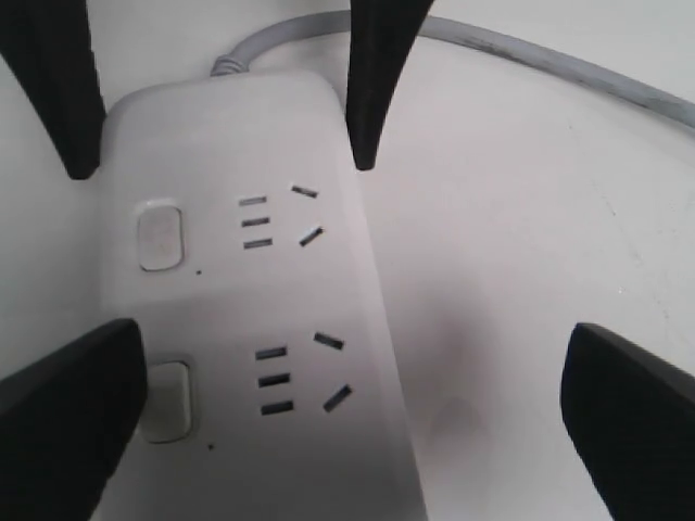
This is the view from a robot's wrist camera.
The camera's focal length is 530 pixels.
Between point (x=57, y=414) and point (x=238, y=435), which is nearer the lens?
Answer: point (x=57, y=414)
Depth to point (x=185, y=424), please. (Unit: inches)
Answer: around 4.6 inches
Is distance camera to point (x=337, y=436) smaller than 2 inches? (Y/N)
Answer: N
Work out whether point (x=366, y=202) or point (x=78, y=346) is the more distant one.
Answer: point (x=366, y=202)
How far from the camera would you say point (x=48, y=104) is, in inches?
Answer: around 5.3 inches
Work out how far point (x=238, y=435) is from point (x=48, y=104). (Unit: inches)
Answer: around 3.6 inches
